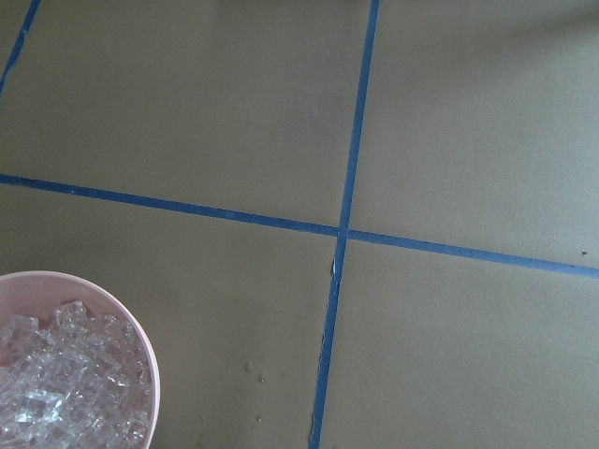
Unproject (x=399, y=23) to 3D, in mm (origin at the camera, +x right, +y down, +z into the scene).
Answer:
(120, -243, 527)

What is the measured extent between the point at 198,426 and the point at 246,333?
3.71 inches

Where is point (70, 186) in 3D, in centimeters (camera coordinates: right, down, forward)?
(-24.4, -3.9, 45.9)

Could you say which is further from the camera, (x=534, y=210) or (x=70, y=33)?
(x=70, y=33)

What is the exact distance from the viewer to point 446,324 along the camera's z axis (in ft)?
1.444

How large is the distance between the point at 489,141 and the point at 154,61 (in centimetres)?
39.5

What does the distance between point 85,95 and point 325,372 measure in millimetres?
398

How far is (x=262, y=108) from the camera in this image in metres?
0.491

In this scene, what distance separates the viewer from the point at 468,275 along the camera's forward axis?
454 millimetres

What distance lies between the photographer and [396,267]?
1.485 ft

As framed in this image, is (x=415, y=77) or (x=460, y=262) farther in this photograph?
(x=415, y=77)

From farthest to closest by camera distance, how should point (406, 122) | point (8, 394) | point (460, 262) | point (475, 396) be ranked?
point (406, 122), point (460, 262), point (475, 396), point (8, 394)

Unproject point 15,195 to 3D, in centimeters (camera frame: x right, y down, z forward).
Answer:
(-30.0, -2.9, 45.4)

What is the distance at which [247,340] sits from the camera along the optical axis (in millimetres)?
428

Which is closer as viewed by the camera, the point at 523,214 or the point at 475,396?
the point at 475,396

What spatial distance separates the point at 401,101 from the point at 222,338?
0.328m

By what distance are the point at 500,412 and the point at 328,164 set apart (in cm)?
30.5

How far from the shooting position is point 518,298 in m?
0.450

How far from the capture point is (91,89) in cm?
48.9

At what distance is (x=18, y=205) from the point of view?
0.452 meters

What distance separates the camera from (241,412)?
0.411m

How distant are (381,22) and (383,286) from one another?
320 mm

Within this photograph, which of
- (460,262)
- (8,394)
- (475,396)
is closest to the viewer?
(8,394)
